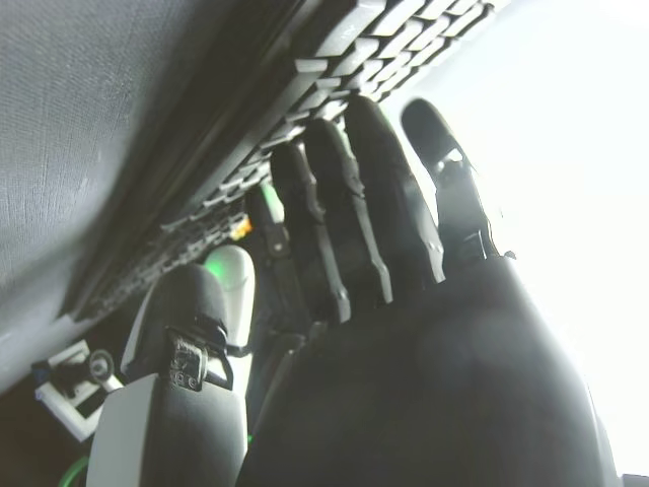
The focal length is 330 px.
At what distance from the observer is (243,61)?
0.293 feet

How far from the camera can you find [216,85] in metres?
0.10

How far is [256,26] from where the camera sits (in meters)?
0.08
